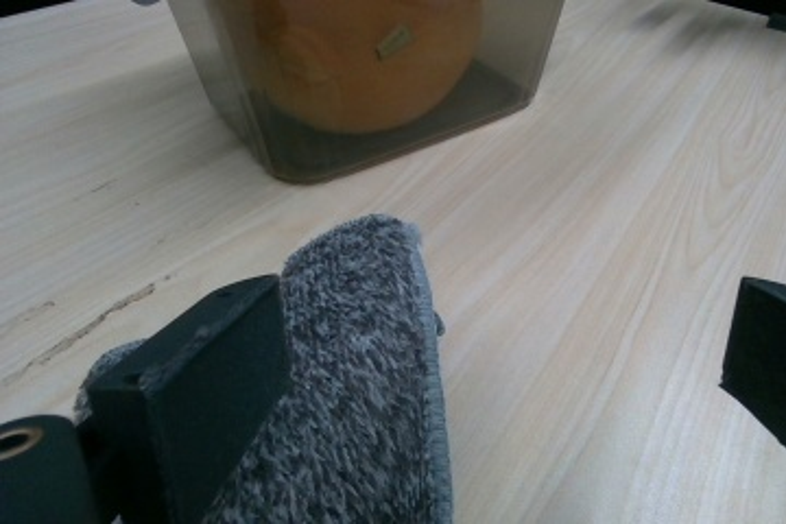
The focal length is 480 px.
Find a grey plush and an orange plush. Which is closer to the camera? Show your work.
Grey plush: at (346, 461), depth ~ 11.5 cm
Orange plush: at (354, 62), depth ~ 22.6 cm
Comparison: 11.5 < 22.6
Closer: grey plush
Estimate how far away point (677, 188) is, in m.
0.282
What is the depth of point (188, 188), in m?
0.251
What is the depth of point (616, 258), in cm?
23.9
